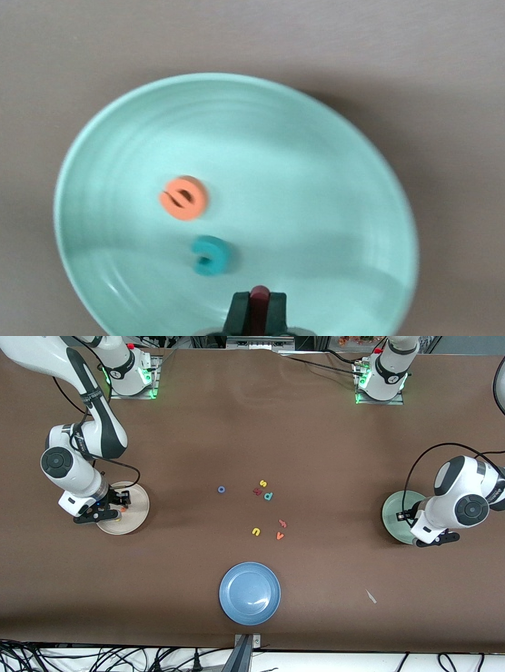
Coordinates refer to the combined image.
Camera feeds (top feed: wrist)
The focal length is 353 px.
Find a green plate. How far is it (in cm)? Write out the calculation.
Position in the image: (305, 177)
Edge pixels: (53, 210), (411, 214)
Apparent size = sqrt((411 - 53)**2 + (214 - 210)**2) = 358 px
Physical size ~ 18.9 cm
Distance from the camera = focal length * physical size / apparent size = 353 * 18.9 / 358 = 18.6 cm
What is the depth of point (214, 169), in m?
0.19
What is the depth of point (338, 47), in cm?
17.1
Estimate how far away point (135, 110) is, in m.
0.17
